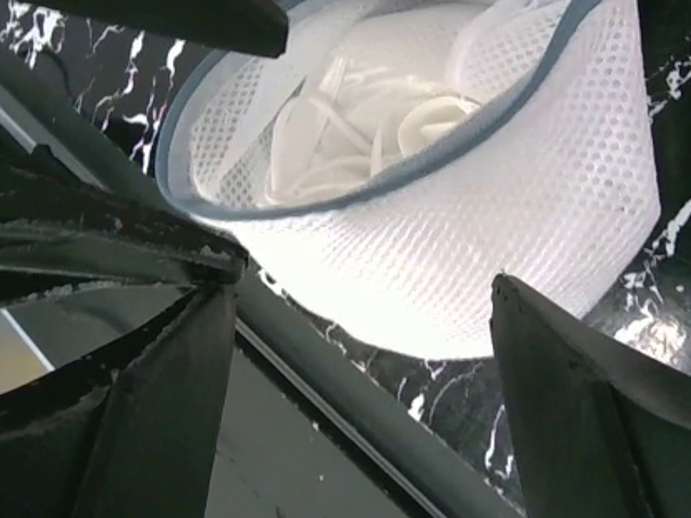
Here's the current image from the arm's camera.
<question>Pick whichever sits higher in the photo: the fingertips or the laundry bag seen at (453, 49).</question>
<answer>the laundry bag seen at (453, 49)</answer>
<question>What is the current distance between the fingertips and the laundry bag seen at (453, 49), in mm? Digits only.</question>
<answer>139</answer>
